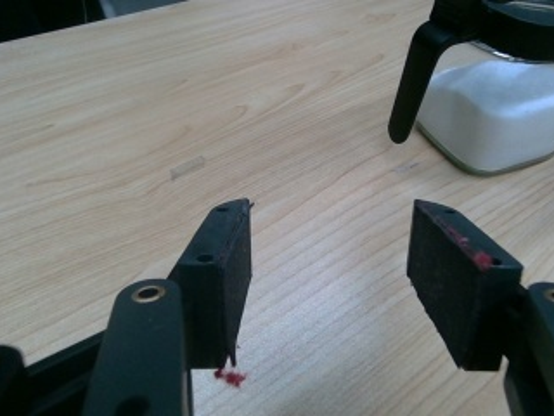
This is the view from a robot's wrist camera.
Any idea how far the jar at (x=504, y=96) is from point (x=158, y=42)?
Close to 29.5 cm.

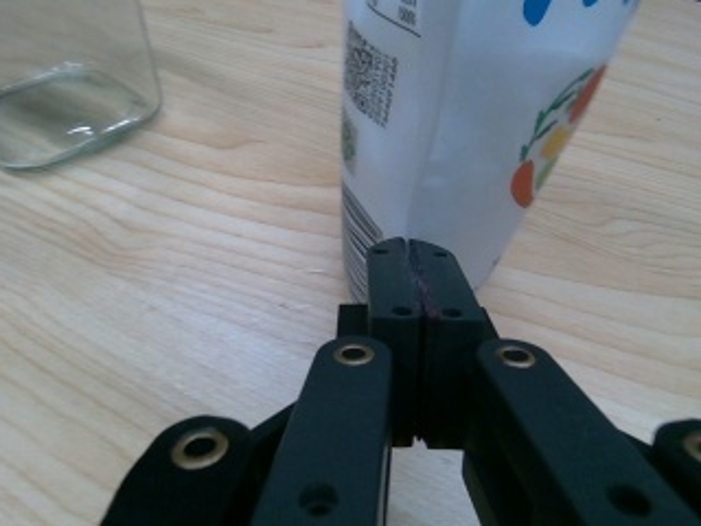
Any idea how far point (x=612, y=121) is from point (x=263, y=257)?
Close to 19.3 cm.

